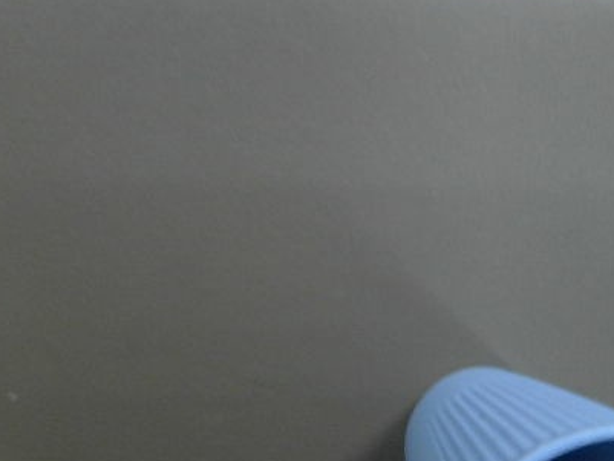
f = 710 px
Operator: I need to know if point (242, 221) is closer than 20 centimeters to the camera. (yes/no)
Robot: no
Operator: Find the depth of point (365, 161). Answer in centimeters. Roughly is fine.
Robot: 25 centimeters
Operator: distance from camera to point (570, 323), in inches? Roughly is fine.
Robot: 10 inches
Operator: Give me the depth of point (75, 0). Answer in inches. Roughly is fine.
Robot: 10 inches
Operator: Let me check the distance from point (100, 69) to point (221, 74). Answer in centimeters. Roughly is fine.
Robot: 4 centimeters
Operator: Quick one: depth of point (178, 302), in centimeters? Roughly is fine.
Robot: 25 centimeters
